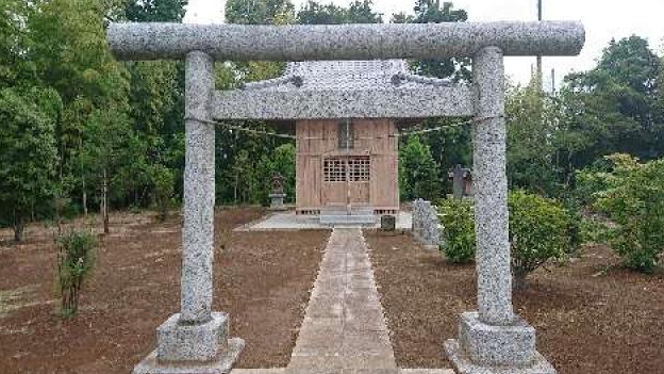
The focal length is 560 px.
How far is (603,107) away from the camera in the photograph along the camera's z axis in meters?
28.9

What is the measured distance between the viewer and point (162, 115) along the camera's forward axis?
33.2 meters

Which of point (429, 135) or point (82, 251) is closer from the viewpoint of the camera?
point (82, 251)

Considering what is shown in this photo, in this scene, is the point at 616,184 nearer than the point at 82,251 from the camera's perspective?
No

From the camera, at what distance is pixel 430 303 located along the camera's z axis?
8593 millimetres

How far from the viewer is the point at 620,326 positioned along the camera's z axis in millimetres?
7268

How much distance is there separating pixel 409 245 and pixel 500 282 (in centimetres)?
956

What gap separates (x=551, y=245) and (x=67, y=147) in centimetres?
2041

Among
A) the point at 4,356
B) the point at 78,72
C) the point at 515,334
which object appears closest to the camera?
the point at 515,334

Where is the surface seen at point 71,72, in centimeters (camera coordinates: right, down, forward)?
(-1151, -504, 2464)

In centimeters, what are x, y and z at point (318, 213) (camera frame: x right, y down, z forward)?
(-52, 104, 2180)

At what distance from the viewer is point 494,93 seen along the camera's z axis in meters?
5.76

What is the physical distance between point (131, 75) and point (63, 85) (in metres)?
5.80

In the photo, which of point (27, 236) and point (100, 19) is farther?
point (100, 19)

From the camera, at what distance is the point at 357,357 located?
598 cm

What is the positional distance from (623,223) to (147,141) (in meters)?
25.2

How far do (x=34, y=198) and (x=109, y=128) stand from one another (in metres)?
3.24

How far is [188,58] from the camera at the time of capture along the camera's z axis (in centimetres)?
593

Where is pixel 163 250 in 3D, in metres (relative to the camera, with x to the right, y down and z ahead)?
(-4.49, 1.70, 14.84)

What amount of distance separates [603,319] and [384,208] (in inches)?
544

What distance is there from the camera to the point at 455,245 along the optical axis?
11.4 m

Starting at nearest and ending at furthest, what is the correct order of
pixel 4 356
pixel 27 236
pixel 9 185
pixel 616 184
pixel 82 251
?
1. pixel 4 356
2. pixel 82 251
3. pixel 616 184
4. pixel 9 185
5. pixel 27 236

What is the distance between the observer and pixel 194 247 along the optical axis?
587cm
